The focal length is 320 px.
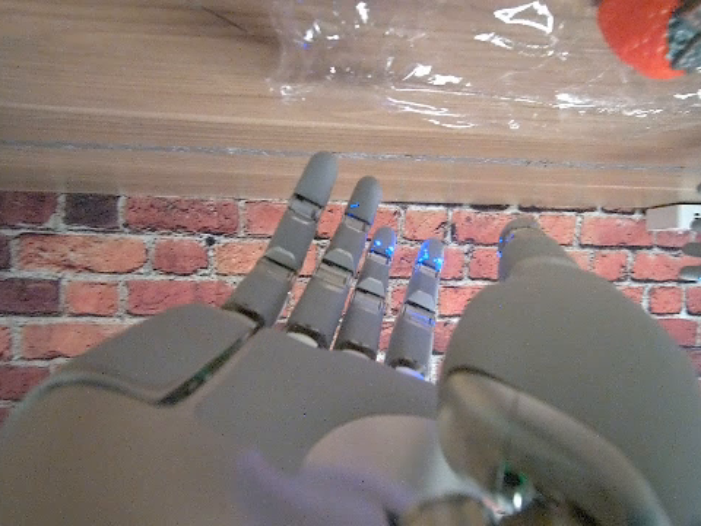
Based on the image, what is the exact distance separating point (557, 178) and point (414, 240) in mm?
266

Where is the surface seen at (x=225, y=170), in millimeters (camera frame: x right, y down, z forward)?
(-156, -109, 437)

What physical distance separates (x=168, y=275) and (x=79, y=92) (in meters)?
0.420

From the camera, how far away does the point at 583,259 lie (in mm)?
656

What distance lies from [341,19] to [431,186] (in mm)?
354

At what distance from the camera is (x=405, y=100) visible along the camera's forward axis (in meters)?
0.236

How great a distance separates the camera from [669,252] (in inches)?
26.02

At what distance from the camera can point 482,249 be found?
0.641 m

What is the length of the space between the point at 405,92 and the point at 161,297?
57.2cm

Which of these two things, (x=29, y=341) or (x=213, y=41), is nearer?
(x=213, y=41)

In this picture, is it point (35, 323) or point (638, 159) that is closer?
point (638, 159)

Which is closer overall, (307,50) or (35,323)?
(307,50)

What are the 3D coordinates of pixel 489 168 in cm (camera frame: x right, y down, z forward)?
(17.8, -11.0, 39.8)

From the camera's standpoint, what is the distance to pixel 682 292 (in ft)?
2.179

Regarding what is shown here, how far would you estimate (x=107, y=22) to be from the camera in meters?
0.175

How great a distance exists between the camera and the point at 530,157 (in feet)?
1.145

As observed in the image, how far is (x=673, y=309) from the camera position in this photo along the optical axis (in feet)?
2.180
